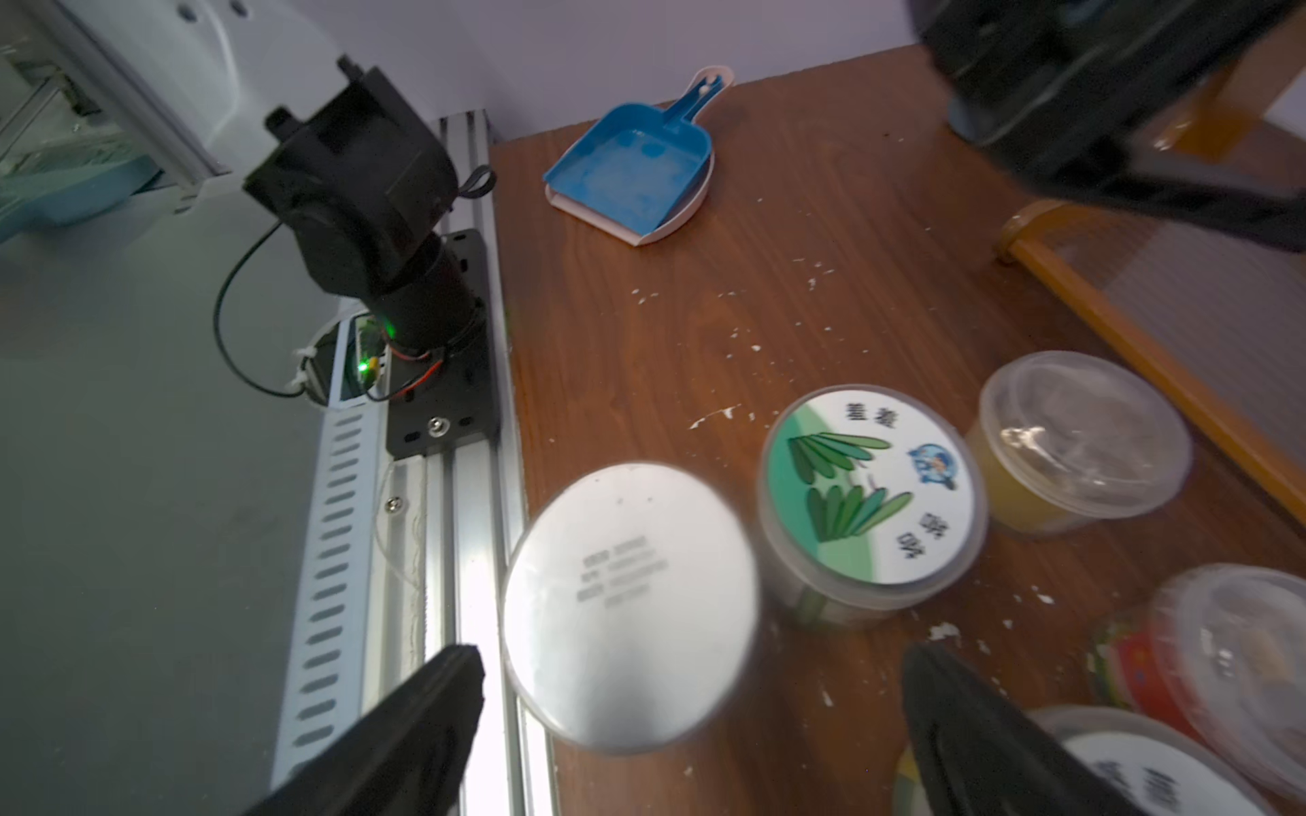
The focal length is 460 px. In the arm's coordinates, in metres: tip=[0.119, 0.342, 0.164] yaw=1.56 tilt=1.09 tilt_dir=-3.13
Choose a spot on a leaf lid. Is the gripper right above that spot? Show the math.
Leaf lid: at (869, 487)
Spot straight below the gripper: (683, 696)
Error right in the picture ~ 0.073 m
Error up in the picture ~ 0.069 m
Picture right, in the arm's axes = (cos(yaw), sin(yaw)) = (cos(1.56), sin(1.56)) = (0.011, 1.000)
Picture up, in the arm's axes = (-sin(yaw), cos(yaw)) = (-1.000, 0.011)
Move = error right * picture right + error up * picture up = 0.073 * (0.011, 1.000) + 0.069 * (-1.000, 0.011) = (-0.068, 0.074) m
Goal = tip + move = (0.119, 0.342) + (-0.068, 0.074) = (0.051, 0.416) m
Length of the move = sqrt((-0.068)**2 + 0.074**2) = 0.100 m
Lined up (within 0.02 m)? 0.100 >= 0.02, so no
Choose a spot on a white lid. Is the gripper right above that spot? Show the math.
White lid: at (630, 600)
Spot straight below the gripper: (683, 696)
Error right in the picture ~ -0.016 m
Error up in the picture ~ 0.024 m
Picture right, in the arm's axes = (cos(yaw), sin(yaw)) = (cos(1.56), sin(1.56)) = (0.011, 1.000)
Picture up, in the arm's axes = (-sin(yaw), cos(yaw)) = (-1.000, 0.011)
Move = error right * picture right + error up * picture up = -0.016 * (0.011, 1.000) + 0.024 * (-1.000, 0.011) = (-0.024, -0.016) m
Goal = tip + move = (0.119, 0.342) + (-0.024, -0.016) = (0.095, 0.326) m
Length of the move = sqrt((-0.024)**2 + (-0.016)**2) = 0.029 m
Lined up (within 0.02 m)? 0.029 >= 0.02, so no
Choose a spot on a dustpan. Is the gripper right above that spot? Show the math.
Dustpan: at (630, 168)
Spot straight below the gripper: (683, 696)
Error right in the picture ~ -0.052 m
Error up in the picture ~ 0.411 m
Picture right, in the arm's axes = (cos(yaw), sin(yaw)) = (cos(1.56), sin(1.56)) = (0.011, 1.000)
Picture up, in the arm's axes = (-sin(yaw), cos(yaw)) = (-1.000, 0.011)
Move = error right * picture right + error up * picture up = -0.052 * (0.011, 1.000) + 0.411 * (-1.000, 0.011) = (-0.412, -0.047) m
Goal = tip + move = (0.119, 0.342) + (-0.412, -0.047) = (-0.293, 0.295) m
Length of the move = sqrt((-0.412)**2 + (-0.047)**2) = 0.415 m
Lined up (within 0.02 m)? 0.415 >= 0.02, so no
